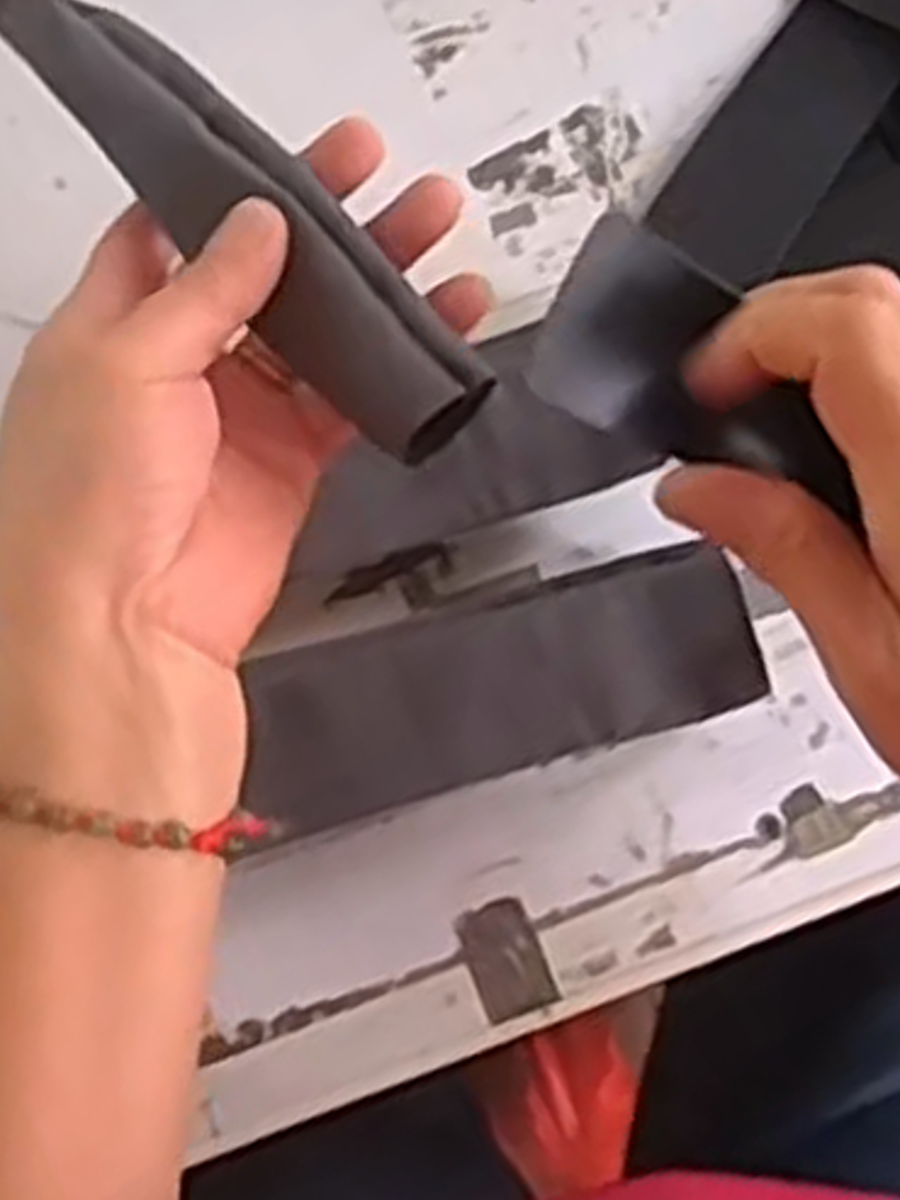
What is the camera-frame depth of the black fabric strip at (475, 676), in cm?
48.8
